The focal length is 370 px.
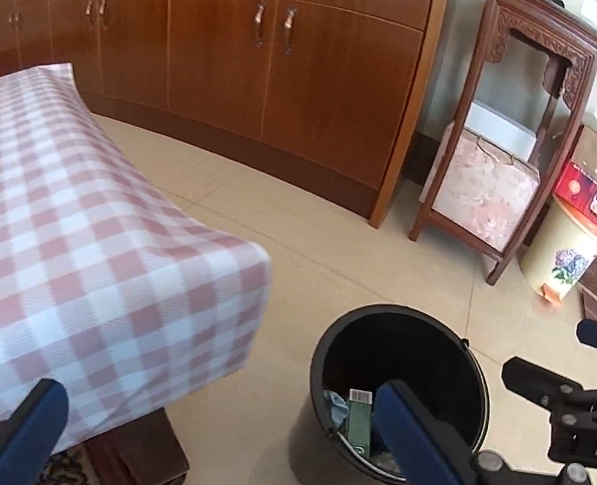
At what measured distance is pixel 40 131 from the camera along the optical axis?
241mm

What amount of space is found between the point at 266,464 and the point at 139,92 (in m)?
1.26

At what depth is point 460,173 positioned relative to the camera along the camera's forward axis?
916 millimetres

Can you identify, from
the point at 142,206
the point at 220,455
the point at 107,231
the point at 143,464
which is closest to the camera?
the point at 107,231

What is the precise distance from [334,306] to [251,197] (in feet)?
1.39

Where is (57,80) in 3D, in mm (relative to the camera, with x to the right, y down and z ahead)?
(-318, -240, 396)

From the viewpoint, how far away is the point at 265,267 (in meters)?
0.19

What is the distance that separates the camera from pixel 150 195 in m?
0.23

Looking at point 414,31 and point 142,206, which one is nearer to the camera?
point 142,206

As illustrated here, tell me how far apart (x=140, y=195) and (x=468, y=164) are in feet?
2.94

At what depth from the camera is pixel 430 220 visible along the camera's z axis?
999 mm

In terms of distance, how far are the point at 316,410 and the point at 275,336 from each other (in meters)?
0.35

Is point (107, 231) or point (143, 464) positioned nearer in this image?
point (107, 231)

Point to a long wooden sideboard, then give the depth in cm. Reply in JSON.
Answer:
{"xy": [228, 43], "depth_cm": 94.9}

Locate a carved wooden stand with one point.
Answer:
(522, 132)

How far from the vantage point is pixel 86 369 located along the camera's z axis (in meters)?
0.14

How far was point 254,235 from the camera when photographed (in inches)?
35.93

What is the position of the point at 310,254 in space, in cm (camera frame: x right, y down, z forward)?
(2.9, 2.8, 90.3)

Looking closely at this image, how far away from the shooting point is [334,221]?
3.387ft
